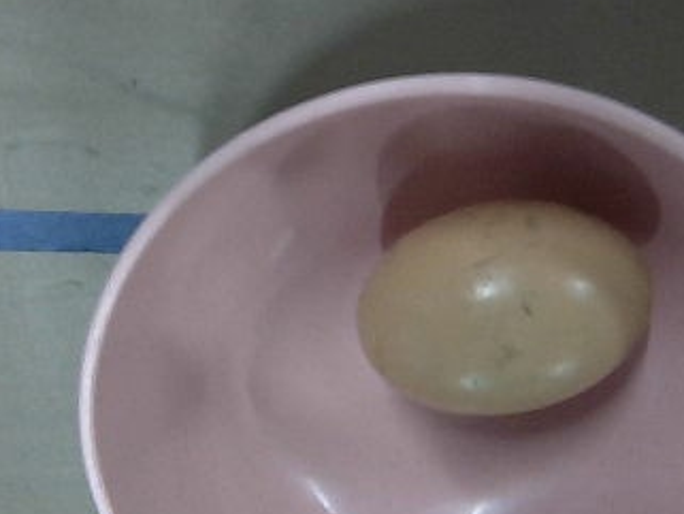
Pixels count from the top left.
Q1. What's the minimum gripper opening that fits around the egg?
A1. About 2.3 inches across.

